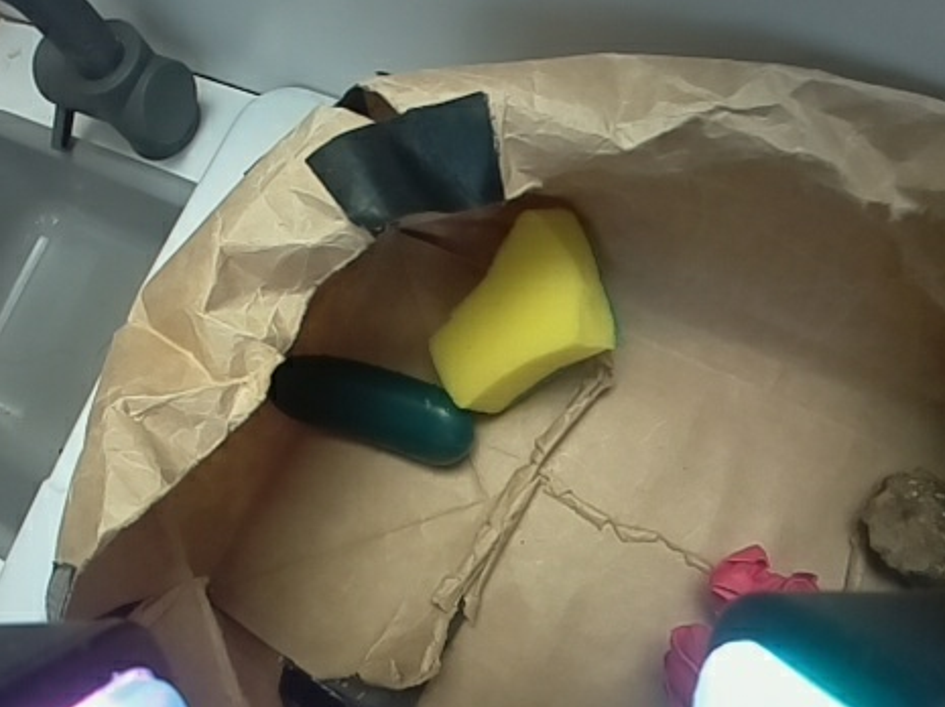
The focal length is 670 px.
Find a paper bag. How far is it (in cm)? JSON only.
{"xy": [842, 275], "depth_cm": 19.2}
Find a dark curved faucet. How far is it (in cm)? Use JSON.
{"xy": [94, 66], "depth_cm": 25.9}
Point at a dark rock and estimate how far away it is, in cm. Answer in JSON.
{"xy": [933, 537], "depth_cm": 17.6}
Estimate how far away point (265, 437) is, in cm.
24.2
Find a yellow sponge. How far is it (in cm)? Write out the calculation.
Location: (535, 315)
Opposite edges: (432, 357), (593, 266)
Apparent size = sqrt((593 - 432)**2 + (357 - 266)**2) = 185 px
Actual size ~ 5.5 cm
Distance = focal length * actual size / apparent size = 670 * 5.5 / 185 = 19.9 cm
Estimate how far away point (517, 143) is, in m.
0.141
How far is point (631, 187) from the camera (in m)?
0.198
